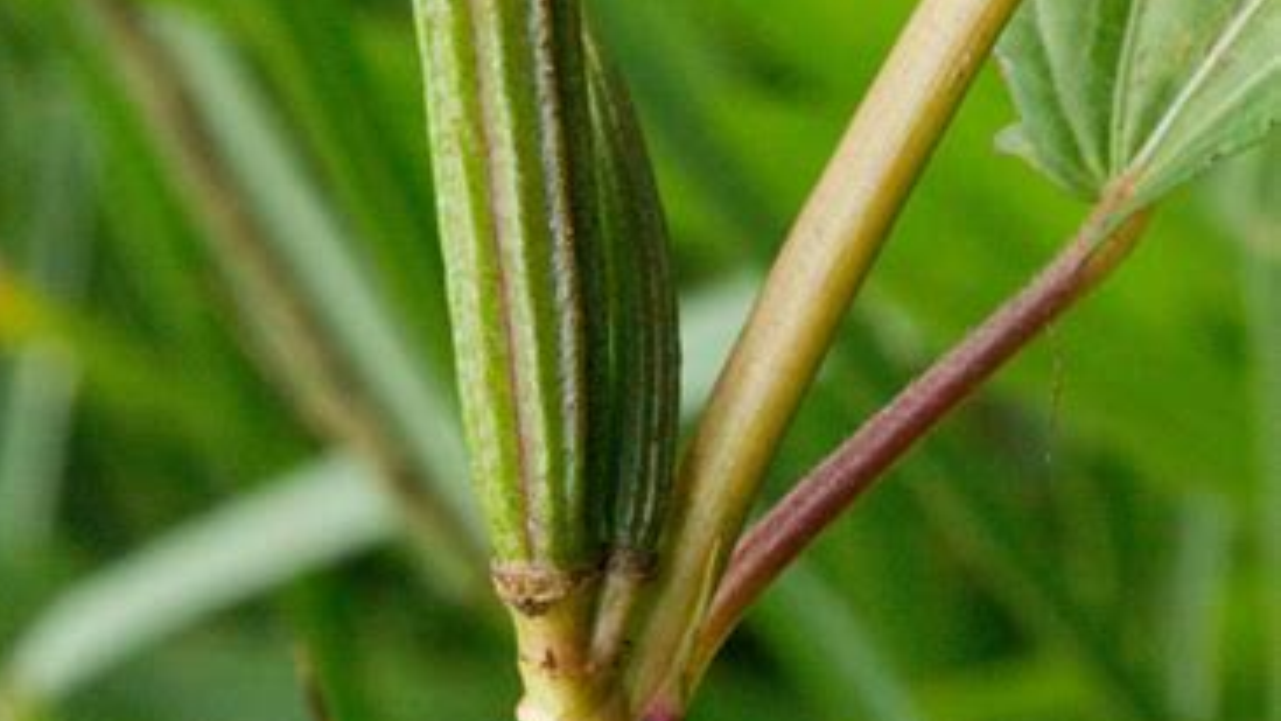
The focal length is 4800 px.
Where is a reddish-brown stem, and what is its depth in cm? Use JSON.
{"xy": [911, 418], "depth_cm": 16.6}
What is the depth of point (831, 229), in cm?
16.3
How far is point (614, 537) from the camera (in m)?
0.166
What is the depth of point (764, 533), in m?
0.166
